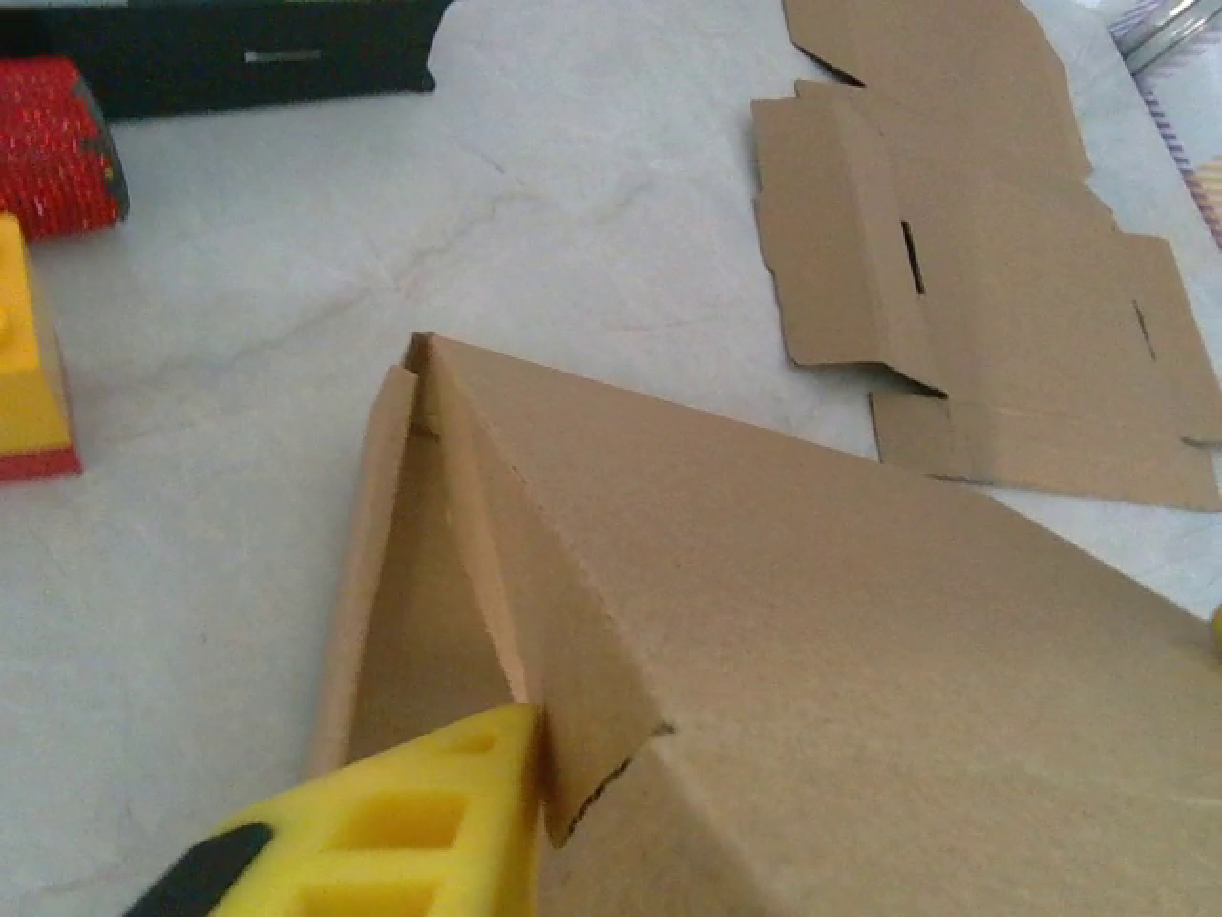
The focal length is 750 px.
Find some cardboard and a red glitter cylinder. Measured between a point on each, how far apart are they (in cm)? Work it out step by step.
Cardboard: at (969, 276), depth ≈ 36.5 cm
Red glitter cylinder: at (62, 172), depth ≈ 17.1 cm
Gap in the image plane ≈ 30.6 cm
Depth gap = 36.5 - 17.1 = 19.4 cm
Straight-line distance = sqrt(gap in the image plane^2 + depth gap^2) = sqrt(30.6^2 + 19.4^2) = 36.2 cm
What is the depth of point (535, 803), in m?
0.07
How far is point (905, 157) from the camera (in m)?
0.38
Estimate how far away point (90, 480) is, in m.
0.18
